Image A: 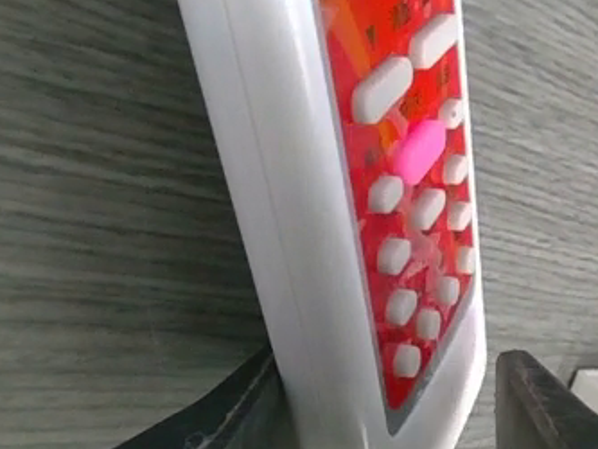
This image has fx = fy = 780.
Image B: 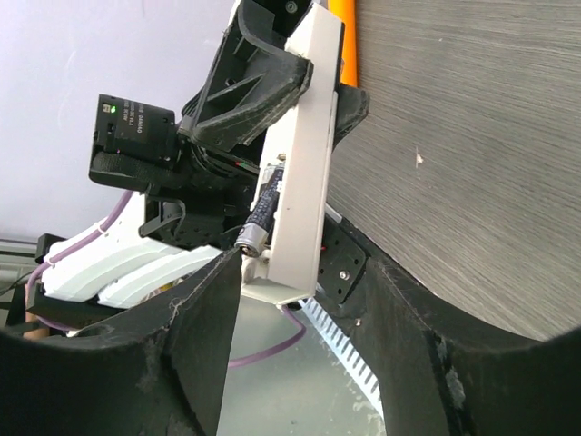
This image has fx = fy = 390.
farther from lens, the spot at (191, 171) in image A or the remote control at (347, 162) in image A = spot at (191, 171) in image A
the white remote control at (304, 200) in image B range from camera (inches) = 6.1
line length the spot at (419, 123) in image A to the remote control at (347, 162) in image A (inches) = 0.8
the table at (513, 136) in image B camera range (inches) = 12.5
